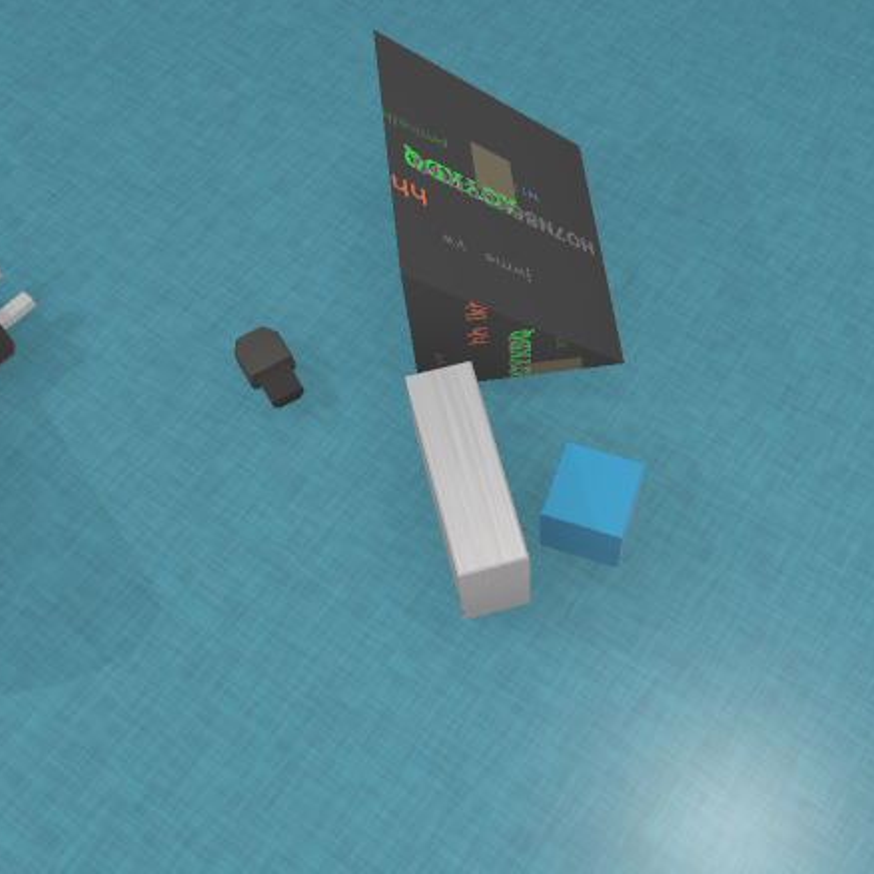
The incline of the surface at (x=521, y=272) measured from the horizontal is 45°.
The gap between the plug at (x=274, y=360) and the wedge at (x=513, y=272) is 46 mm.
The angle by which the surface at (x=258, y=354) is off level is 0°.
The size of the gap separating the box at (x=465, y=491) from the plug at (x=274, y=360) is 48 mm.
